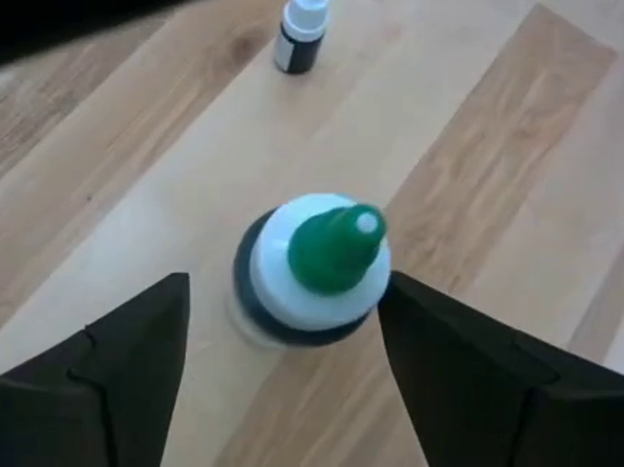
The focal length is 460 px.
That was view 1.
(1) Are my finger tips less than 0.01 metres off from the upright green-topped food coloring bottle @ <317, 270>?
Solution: Nope
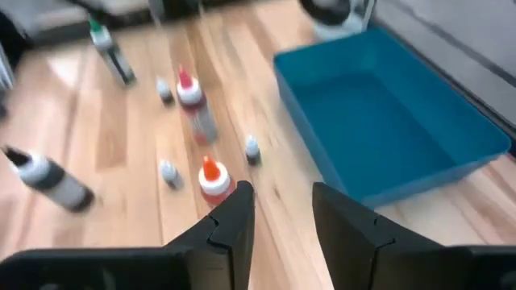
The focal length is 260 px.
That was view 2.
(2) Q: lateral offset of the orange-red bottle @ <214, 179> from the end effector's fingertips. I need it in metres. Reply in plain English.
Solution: Measured left/right from the fingertips, the orange-red bottle @ <214, 179> sits 0.051 metres left.
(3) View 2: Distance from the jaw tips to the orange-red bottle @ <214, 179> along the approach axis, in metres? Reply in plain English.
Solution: The forward distance from the fingertips along the tool axis to the orange-red bottle @ <214, 179> is 0.117 metres.
